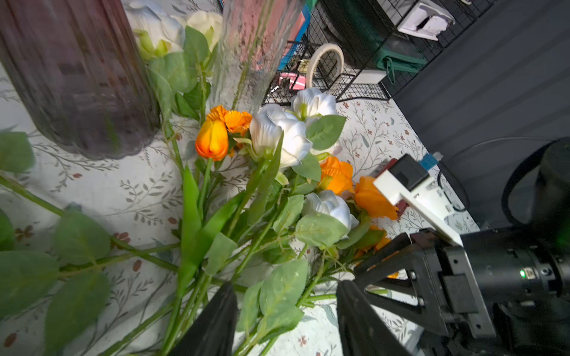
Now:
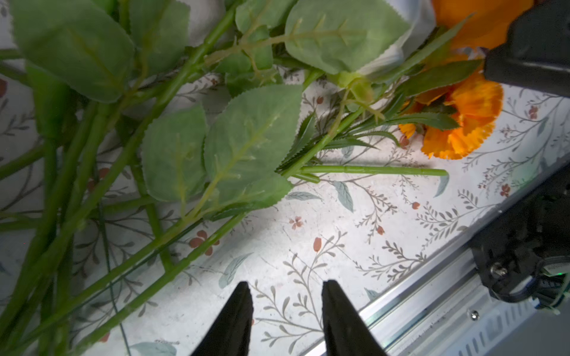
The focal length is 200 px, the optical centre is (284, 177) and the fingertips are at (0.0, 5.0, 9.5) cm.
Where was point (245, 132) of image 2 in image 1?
[281, 284]
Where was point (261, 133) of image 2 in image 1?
[289, 284]
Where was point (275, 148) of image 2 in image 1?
[295, 292]
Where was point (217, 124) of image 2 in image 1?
[267, 281]
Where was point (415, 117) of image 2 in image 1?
[361, 258]
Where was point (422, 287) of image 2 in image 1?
out of view
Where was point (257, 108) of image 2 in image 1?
[287, 271]
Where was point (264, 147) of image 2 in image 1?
[291, 292]
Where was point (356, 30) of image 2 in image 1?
[327, 230]
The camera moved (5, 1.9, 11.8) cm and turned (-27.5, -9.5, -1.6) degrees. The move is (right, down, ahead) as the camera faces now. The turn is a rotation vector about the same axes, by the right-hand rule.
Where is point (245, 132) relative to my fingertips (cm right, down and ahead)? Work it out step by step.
In image 1: (281, 284)
Lens distortion: small
With the camera's turn undone = (281, 284) rotated by (27.5, 9.5, 1.6) degrees = (312, 180)
Shift in x = 312 - 245 = 67 px
Pixels from centre = 312 - 284 = 28 px
Depth = (focal length * move right - pixels from centre * move ahead) / shift = (200 * 5 - 28 * 11.8) / 67 = (1000 - 330.4) / 67 = 669.6 / 67 = 10.0 cm
Right of the camera ~ -1.9 cm
Down from the camera ~ -2.1 cm
Offset = (right, down, depth) - fingertips = (-1.9, -2.1, 10.0) - (0.0, 5.0, 9.5) = (-1.9, -7.1, 0.5) cm
Is that point where the fingertips would close? no
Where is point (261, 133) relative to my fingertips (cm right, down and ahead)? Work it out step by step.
In image 1: (289, 284)
Lens distortion: small
With the camera's turn undone = (289, 284) rotated by (27.5, 9.5, 1.6) degrees = (319, 180)
Shift in x = 319 - 261 = 58 px
Pixels from centre = 319 - 284 = 35 px
Depth = (focal length * move right - pixels from centre * move ahead) / shift = (200 * 5 - 35 * 11.8) / 58 = (1000 - 413) / 58 = 587 / 58 = 10.1 cm
Right of the camera = (x - centre x) * depth / focal length = (261 - 284) * 10.1 / 200 = -1.2 cm
Down from the camera = (y - centre y) * depth / focal length = (133 - 177) * 10.1 / 200 = -2.2 cm
Offset = (right, down, depth) - fingertips = (-1.2, -2.2, 10.1) - (0.0, 5.0, 9.5) = (-1.2, -7.2, 0.6) cm
Is that point where the fingertips would close? no
